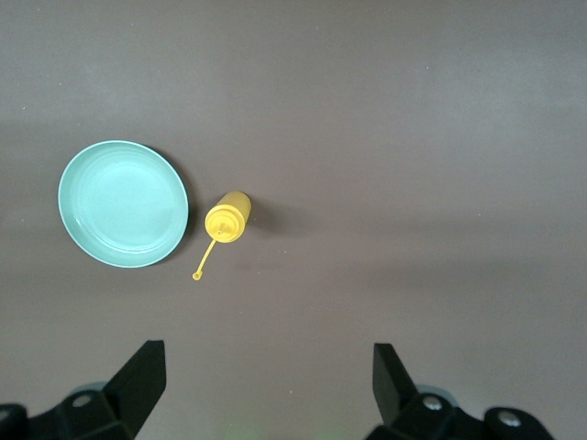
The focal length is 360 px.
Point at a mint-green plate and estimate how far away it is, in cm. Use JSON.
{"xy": [123, 199], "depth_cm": 56.0}
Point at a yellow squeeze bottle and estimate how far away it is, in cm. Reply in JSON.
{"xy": [227, 219], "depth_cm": 41.7}
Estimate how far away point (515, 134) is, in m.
0.542
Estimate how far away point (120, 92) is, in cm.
52.7
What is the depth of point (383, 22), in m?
0.506
